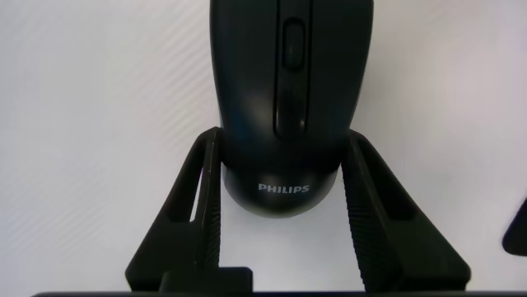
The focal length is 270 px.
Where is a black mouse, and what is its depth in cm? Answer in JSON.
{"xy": [290, 44], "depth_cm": 8.7}
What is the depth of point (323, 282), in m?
0.216
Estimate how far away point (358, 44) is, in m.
0.092
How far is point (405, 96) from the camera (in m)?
0.161
